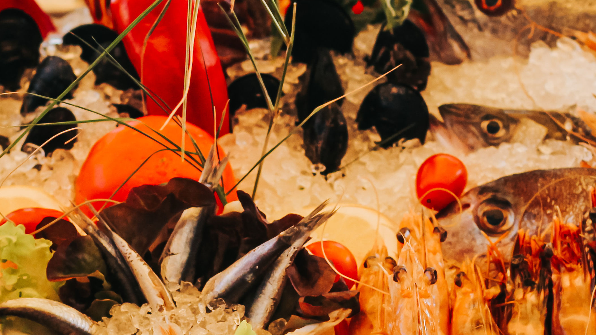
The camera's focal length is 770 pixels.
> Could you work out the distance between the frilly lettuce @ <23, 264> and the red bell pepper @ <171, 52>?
15.4 cm.
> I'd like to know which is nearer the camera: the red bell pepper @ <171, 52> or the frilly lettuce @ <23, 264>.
The frilly lettuce.
